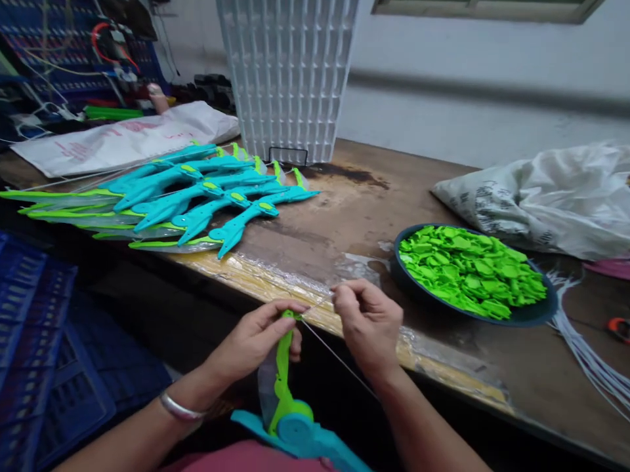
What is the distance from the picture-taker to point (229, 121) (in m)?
0.910

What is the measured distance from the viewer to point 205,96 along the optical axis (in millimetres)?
1931

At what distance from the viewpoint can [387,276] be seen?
50.6 centimetres

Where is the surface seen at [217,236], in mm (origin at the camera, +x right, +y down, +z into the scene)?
(-230, 0, 464)

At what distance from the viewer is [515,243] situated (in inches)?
25.37

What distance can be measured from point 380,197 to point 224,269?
0.603 metres

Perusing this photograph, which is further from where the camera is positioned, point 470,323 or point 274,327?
point 470,323

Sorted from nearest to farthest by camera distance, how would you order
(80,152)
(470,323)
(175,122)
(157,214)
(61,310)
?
(157,214) < (470,323) < (61,310) < (80,152) < (175,122)

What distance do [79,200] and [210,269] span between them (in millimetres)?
321

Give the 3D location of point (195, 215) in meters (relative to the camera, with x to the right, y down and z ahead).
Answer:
(-0.283, -0.063, 0.460)

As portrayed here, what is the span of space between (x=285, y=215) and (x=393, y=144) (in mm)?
1888

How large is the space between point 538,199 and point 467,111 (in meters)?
1.573

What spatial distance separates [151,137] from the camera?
752mm

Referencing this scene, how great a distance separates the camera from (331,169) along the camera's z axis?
881mm

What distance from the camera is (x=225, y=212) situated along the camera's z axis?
0.595 meters

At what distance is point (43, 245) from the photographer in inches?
36.14

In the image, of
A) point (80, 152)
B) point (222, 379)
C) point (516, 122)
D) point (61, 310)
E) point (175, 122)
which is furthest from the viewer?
point (516, 122)

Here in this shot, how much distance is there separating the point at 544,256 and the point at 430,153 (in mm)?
1831

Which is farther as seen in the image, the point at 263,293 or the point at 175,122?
the point at 175,122

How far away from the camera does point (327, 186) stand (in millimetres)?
764

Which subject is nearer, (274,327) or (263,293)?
(274,327)

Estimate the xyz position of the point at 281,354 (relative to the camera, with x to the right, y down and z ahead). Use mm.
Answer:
(-45, 202, 264)

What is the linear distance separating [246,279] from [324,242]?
0.231 m
